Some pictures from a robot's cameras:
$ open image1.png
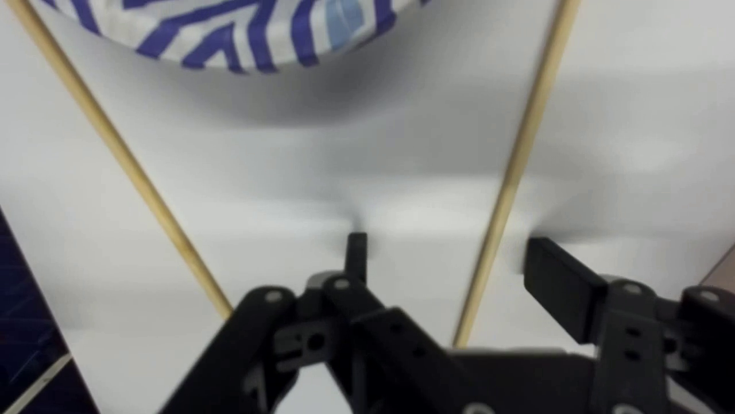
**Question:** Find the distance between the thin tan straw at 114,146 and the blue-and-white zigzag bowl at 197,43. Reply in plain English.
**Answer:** It comes to 3.3 in.

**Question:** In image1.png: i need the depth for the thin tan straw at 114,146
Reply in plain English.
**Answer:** Its depth is about 6.4 in.

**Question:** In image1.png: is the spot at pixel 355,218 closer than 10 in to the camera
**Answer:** Yes

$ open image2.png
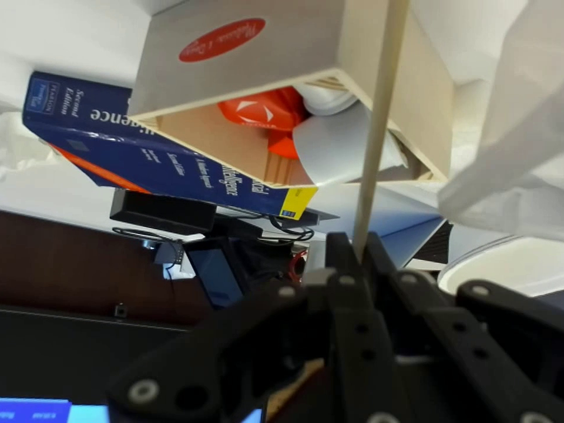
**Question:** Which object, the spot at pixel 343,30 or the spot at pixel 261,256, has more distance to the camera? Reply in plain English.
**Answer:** The more distant is the spot at pixel 261,256.

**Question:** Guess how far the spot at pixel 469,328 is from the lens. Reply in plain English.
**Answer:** Roughly 3.9 in.

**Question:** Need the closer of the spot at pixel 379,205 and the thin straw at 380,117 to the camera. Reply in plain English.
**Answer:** That would be the thin straw at 380,117.

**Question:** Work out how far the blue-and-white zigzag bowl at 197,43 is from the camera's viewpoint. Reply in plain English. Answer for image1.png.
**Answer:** It's about 4.0 in away.

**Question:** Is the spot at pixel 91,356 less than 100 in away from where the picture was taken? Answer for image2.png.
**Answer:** Yes

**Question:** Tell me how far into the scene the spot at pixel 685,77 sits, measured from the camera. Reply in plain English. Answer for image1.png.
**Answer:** About 5.2 in.

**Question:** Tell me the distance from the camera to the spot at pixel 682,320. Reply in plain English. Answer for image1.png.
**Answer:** Roughly 4.4 in.

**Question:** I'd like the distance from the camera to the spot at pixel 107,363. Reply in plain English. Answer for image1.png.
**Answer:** It's 8.9 in away.

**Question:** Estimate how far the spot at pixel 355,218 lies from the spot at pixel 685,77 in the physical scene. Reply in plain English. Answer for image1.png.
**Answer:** That's roughly 4.7 in.

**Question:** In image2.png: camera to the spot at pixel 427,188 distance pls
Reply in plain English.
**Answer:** Around 18.8 in.

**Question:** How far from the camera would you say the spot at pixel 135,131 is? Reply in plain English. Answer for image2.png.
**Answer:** I'd say 13.2 in.

